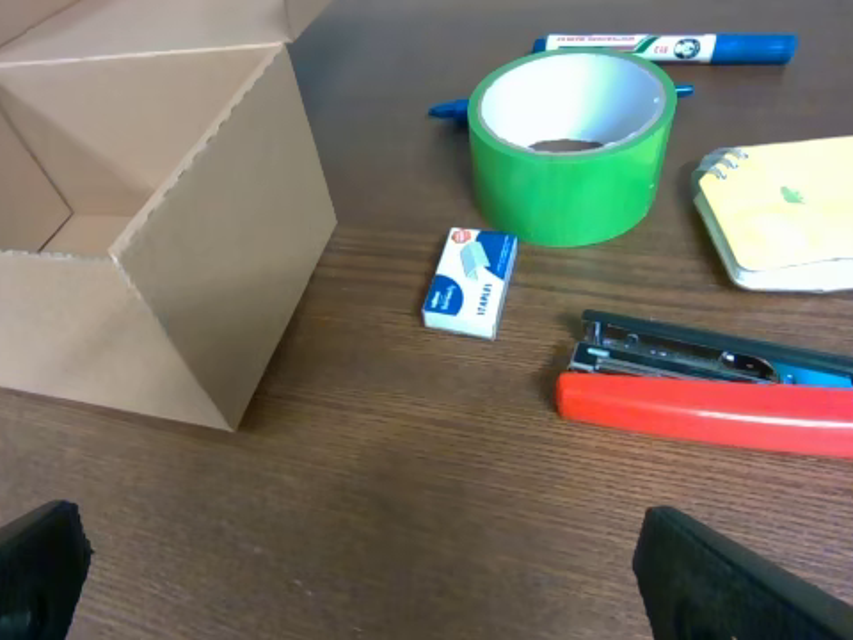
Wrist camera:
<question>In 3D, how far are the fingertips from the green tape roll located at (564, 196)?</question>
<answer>About 200 millimetres.</answer>
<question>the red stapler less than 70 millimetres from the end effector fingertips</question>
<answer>No.</answer>
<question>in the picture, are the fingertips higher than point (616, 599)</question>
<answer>Yes.</answer>
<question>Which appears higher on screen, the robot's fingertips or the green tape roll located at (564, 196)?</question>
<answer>The green tape roll located at (564, 196).</answer>
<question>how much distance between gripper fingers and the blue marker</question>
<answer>About 355 millimetres.</answer>
